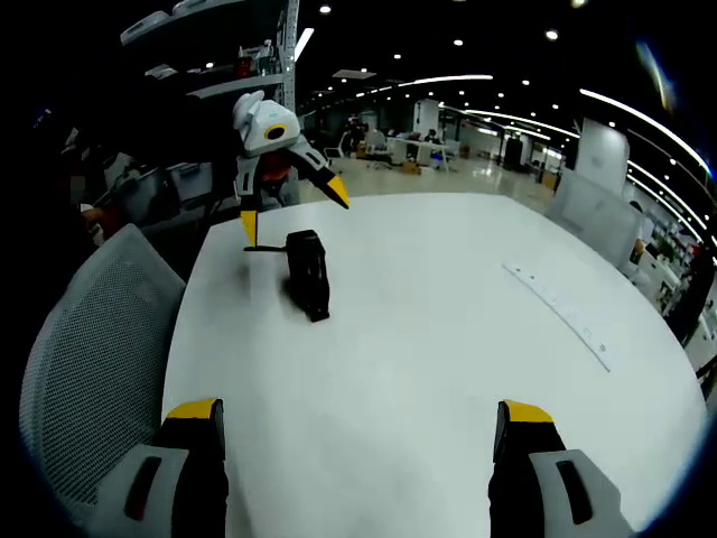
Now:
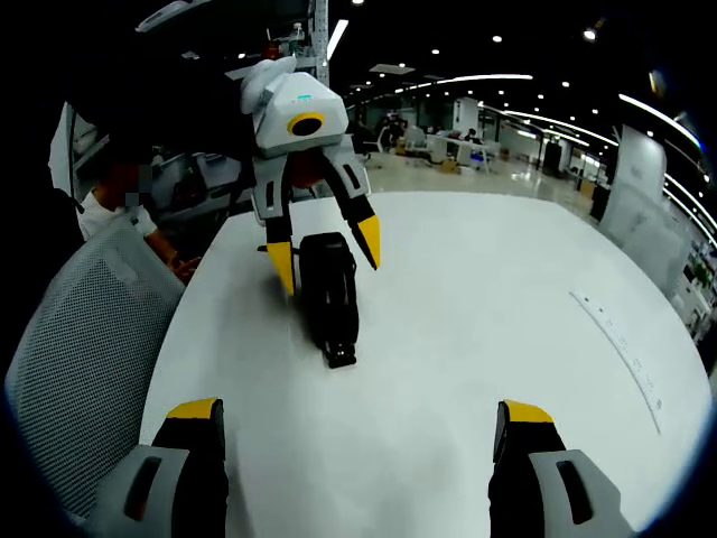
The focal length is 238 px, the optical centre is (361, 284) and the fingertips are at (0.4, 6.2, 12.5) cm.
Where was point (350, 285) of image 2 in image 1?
[322, 263]
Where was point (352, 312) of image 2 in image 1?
[324, 285]
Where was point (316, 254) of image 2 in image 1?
[301, 244]
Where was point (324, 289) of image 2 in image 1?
[306, 265]
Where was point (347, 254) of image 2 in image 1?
[319, 243]
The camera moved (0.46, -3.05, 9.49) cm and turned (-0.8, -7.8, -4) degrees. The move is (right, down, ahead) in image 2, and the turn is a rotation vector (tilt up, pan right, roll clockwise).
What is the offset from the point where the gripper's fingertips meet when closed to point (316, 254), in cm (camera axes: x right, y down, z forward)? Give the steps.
In image 1: (301, 244)
Lens distortion: too large to triangulate
Depth ≈ 18.8 cm
Right of the camera = (x - centre x) · depth / focal length = (316 - 361) · 18.8 / 238 = -3.6 cm
Down from the camera = (y - centre y) · depth / focal length = (254 - 284) · 18.8 / 238 = -2.4 cm
From the fingertips = (right, down, depth) - fingertips = (-3.6, -2.4, 18.8) - (0.4, 6.2, 12.5) = (-4.0, -8.6, 6.3) cm
Is that point where the fingertips would close? no
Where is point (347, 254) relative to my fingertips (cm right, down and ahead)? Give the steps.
In image 1: (319, 243)
Lens distortion: too large to triangulate
Depth ≈ 19.0 cm
Right of the camera = (x - centre x) · depth / focal length = (347 - 361) · 19.0 / 238 = -1.1 cm
Down from the camera = (y - centre y) · depth / focal length = (254 - 284) · 19.0 / 238 = -2.4 cm
From the fingertips = (right, down, depth) - fingertips = (-1.1, -2.4, 19.0) - (0.4, 6.2, 12.5) = (-1.5, -8.6, 6.5) cm
Is that point where the fingertips would close? no
